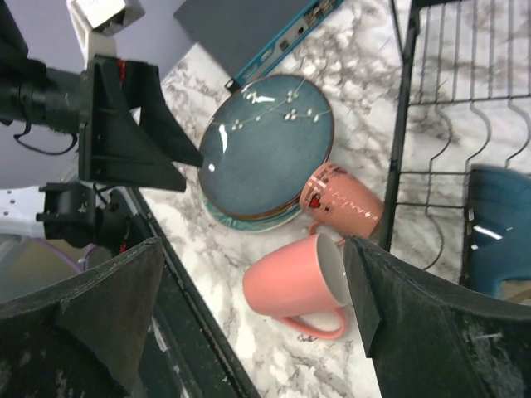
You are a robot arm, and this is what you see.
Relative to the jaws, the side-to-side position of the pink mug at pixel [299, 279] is 4 cm right.
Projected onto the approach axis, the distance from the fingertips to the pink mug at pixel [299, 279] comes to 7 cm.
